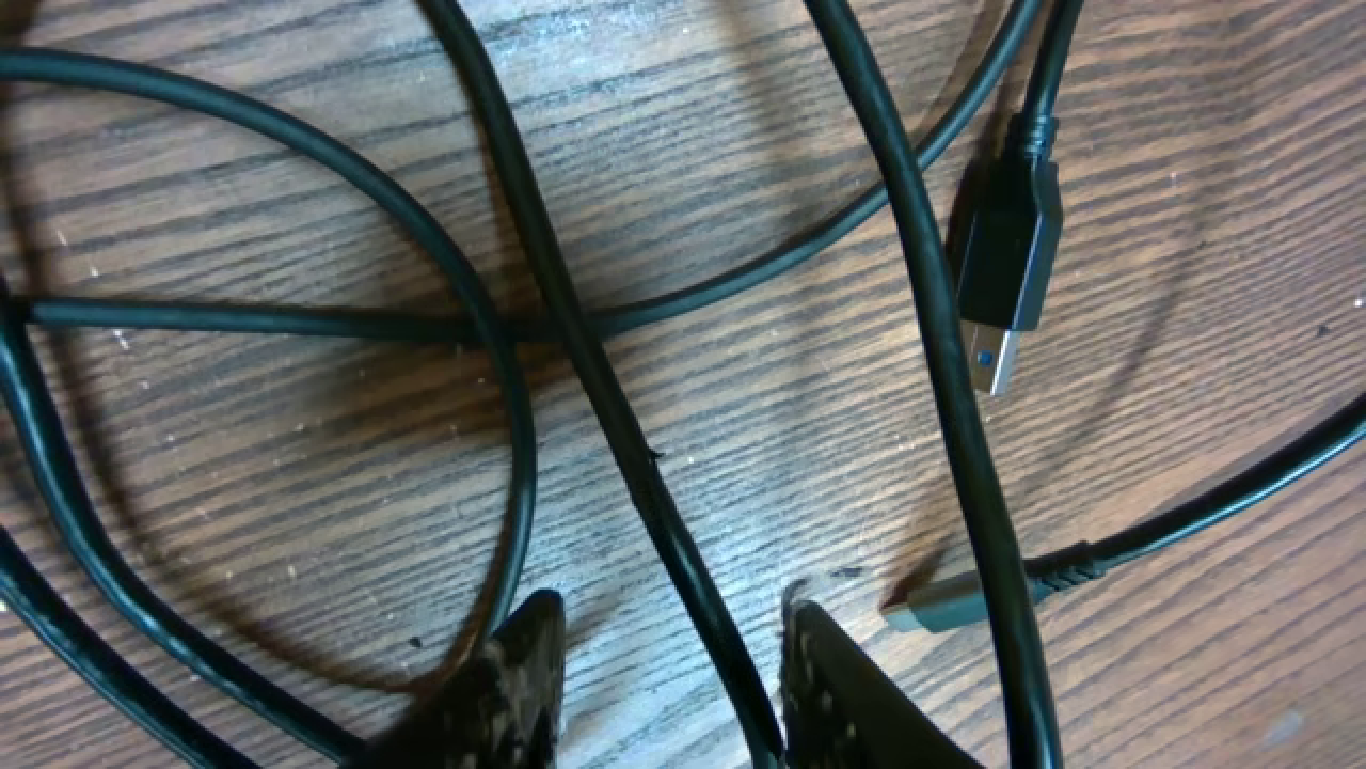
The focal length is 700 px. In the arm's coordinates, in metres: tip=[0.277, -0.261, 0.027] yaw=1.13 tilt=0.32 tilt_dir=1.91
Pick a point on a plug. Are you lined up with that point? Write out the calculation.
Plug: at (1012, 225)
Spot straight below the gripper: (634, 523)
Offset right in the picture ~ 0.066 m
Offset up in the picture ~ 0.054 m
Picture right, in the arm's axes = (cos(yaw), sin(yaw)) = (cos(1.13), sin(1.13)) = (0.427, 0.904)
Picture up, in the arm's axes = (-sin(yaw), cos(yaw)) = (-0.904, 0.427)
Move = offset right * picture right + offset up * picture up = 0.066 * (0.427, 0.904) + 0.054 * (-0.904, 0.427) = (-0.021, 0.083) m
Goal = tip + move = (0.277, -0.261) + (-0.021, 0.083) = (0.256, -0.178) m
Distance to move = sqrt((-0.021)**2 + 0.083**2) = 0.086 m
Lined up (within 0.02 m)? 0.086 >= 0.02, so no
